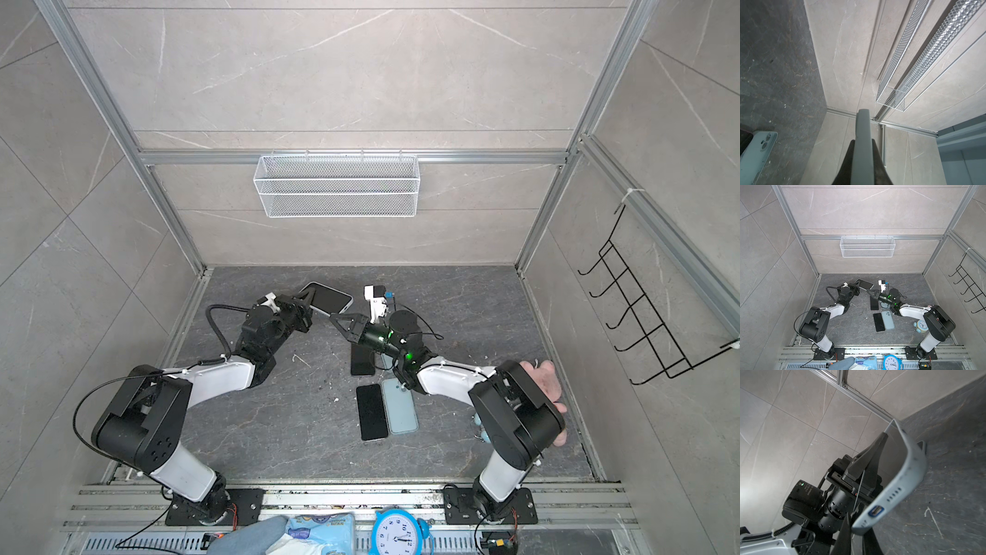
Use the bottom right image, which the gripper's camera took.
<question>Am I, at my fingertips, closer than 24 millimeters to the charging port at pixel [876, 511]?</question>
<answer>No</answer>
